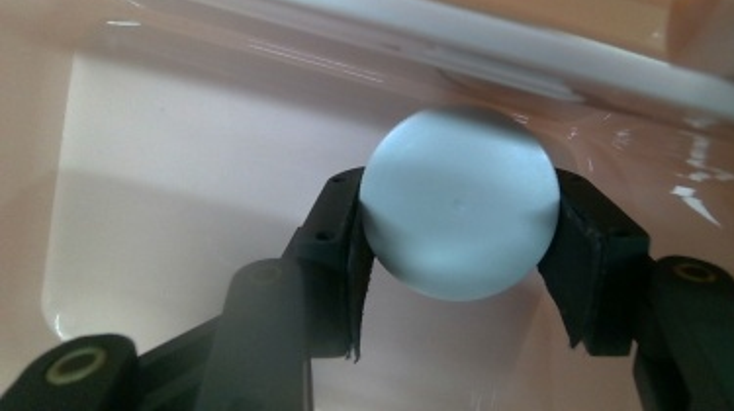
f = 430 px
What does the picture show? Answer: A black robotic gripper holds a pale blue, round object over a light, shiny container.
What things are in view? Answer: Black gripper jaws, a pale blue round object, a light glossy container.
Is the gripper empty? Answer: No, it's holding something.
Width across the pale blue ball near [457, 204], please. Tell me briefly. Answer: Measured across, the pale blue ball near [457, 204] comes to 1.6in.
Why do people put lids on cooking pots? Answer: A lid traps heat and steam, so food cooks faster.
